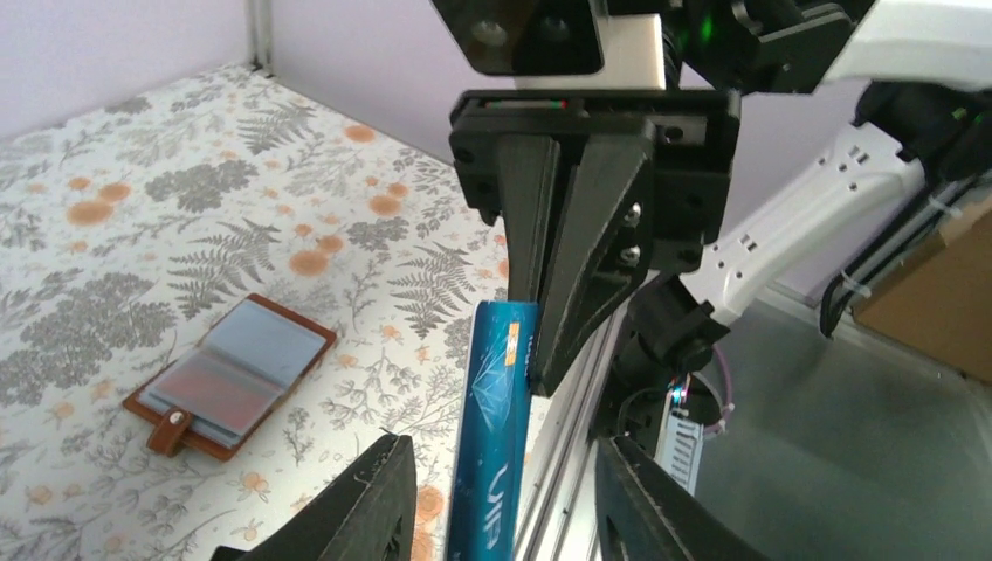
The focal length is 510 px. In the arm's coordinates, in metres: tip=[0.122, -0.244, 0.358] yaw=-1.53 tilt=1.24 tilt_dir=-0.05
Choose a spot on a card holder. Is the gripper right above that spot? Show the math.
Card holder: pixel (218, 390)
Where the gripper would land: (467, 529)
Gap right in the image ≈ -0.169 m
Gap up in the image ≈ 0.196 m
Image right, in the arm's axes = (cos(yaw), sin(yaw)) = (cos(-1.53), sin(-1.53)) = (0.041, -0.999)
Image up, in the arm's axes = (-sin(yaw), cos(yaw)) = (0.999, 0.041)
Move = gap right * image right + gap up * image up = -0.169 * (0.041, -0.999) + 0.196 * (0.999, 0.041) = (0.189, 0.177) m
Goal = tip + move = (0.122, -0.244) + (0.189, 0.177) = (0.311, -0.067) m
Distance to move = sqrt(0.189^2 + 0.177^2) = 0.259 m
Lined up (within 0.02 m)? 0.259 >= 0.02, so no
